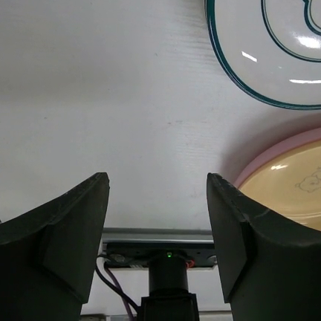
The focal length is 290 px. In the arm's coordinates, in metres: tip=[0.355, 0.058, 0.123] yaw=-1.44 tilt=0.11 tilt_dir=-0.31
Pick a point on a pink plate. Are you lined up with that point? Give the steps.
Pink plate: pixel (276, 154)
Spot straight below the gripper: (152, 69)
Offset right in the picture ≈ 0.110 m
Offset up in the picture ≈ -0.078 m
Picture right, in the arm's axes = (cos(yaw), sin(yaw)) = (cos(-1.44), sin(-1.44)) = (0.130, -0.991)
Picture up, in the arm's axes = (-sin(yaw), cos(yaw)) = (0.991, 0.130)
Move = offset right · picture right + offset up · picture up = 0.110 · (0.130, -0.991) + (-0.078) · (0.991, 0.130) = (-0.063, -0.119) m
Goal = tip + move = (0.355, 0.058) + (-0.063, -0.119) = (0.292, -0.061) m
Distance to move = √((-0.063)² + (-0.119)²) = 0.135 m
Lined up (within 0.02 m)? 0.135 ≥ 0.02, so no
